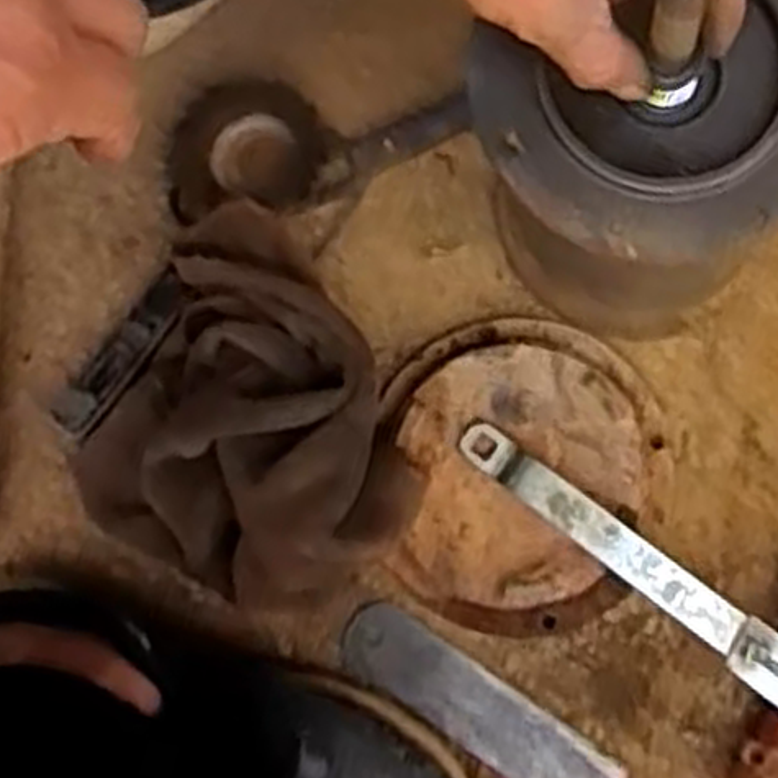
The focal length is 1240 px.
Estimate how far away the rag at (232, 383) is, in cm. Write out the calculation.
Endpoints: (308, 266), (103, 533)
True span ≈ 16.6 cm
Span in pixels = √((308 − 103)² + (533 − 266)²) = 337 px
Distance from the camera = focal length × true span / span in pixels = 1240 × 16.6 / 337 = 61.1 cm
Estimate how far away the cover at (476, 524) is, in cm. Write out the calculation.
Endpoints: (521, 317), (521, 639)
True span ≈ 16.2 cm
Span in pixels = 639 − 317 = 322 px
Distance from the camera = focal length × true span / span in pixels = 1240 × 16.2 / 322 = 62.4 cm
